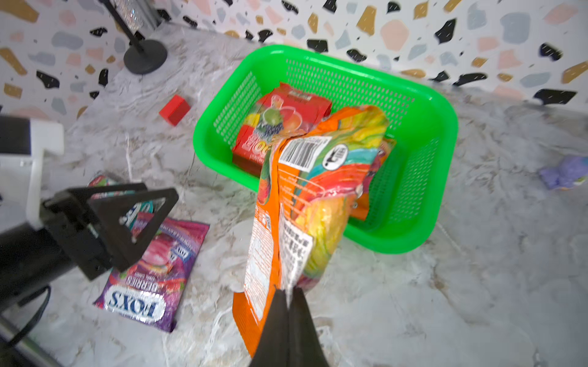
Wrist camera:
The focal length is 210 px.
Measured from the camera, the closer of the spot at x=167, y=34 and the spot at x=158, y=151 is the spot at x=158, y=151.
In this image, the depth of the spot at x=244, y=167 is roughly 39.2 centimetres.
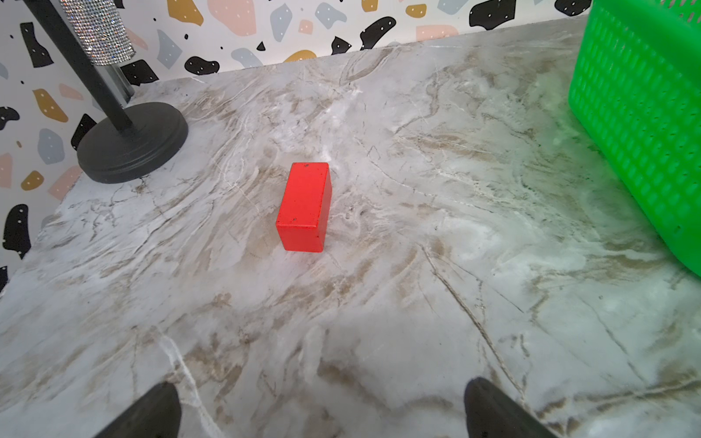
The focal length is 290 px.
Measured from the camera, the closer of the spot at x=44, y=258 and the spot at x=226, y=355 is the spot at x=226, y=355.
In this image, the depth of the spot at x=434, y=22 is roughly 40.1 centimetres.
